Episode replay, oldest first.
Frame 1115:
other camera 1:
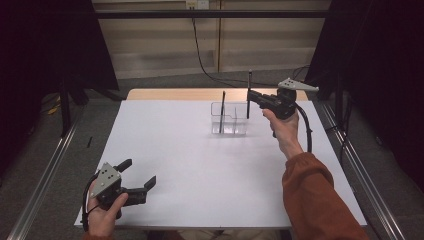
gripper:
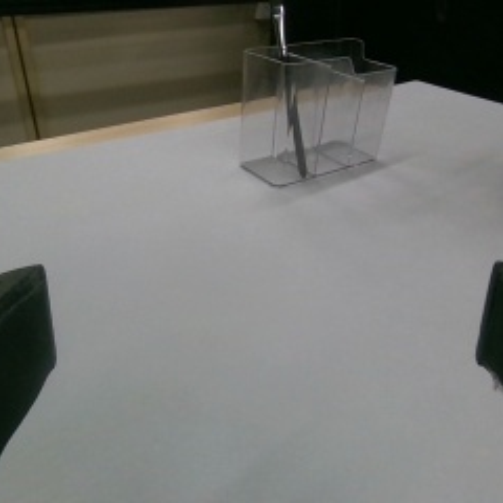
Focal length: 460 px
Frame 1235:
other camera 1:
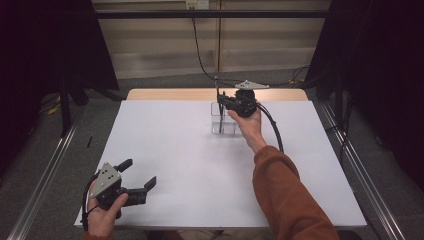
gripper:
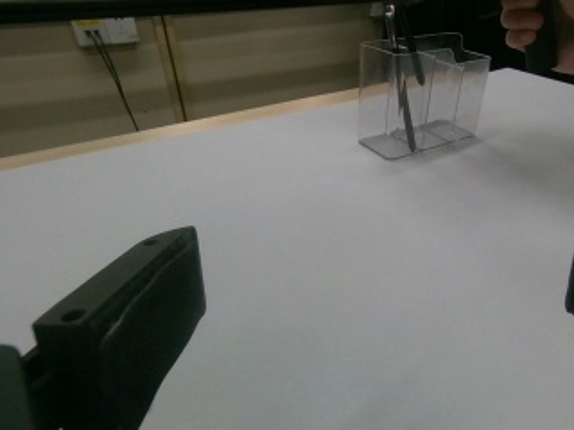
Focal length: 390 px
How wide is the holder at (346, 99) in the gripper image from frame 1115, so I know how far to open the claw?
13.1 centimetres
